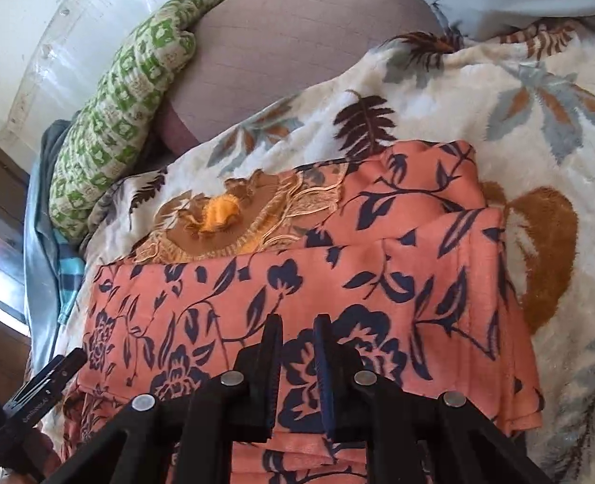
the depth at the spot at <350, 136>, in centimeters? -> 25.8 centimeters.
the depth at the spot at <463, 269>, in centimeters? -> 10.8 centimeters.
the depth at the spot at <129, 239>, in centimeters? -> 39.5 centimeters.
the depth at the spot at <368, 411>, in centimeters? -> 6.7 centimeters.
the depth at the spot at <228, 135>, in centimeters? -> 38.8 centimeters.
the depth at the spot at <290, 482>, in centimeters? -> 12.6 centimeters.
